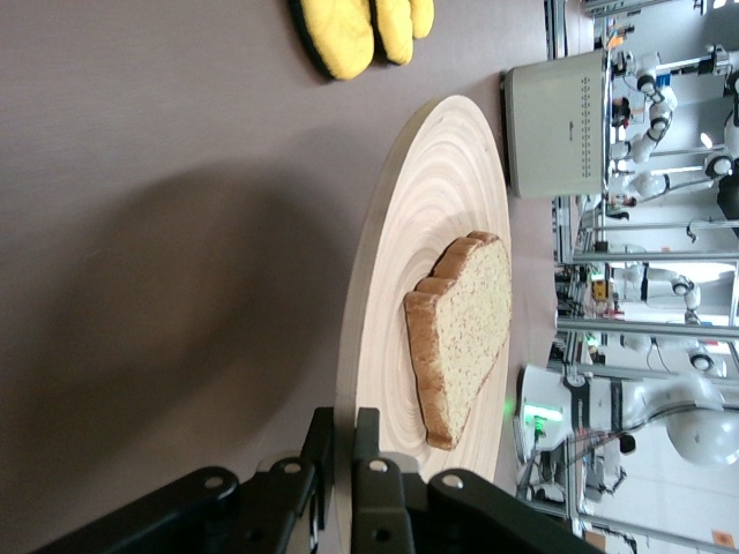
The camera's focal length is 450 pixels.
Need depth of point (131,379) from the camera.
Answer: 20.2cm
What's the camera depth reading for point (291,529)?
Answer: 8.8cm
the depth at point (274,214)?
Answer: 28.6cm
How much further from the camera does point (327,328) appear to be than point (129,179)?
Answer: 13.9cm
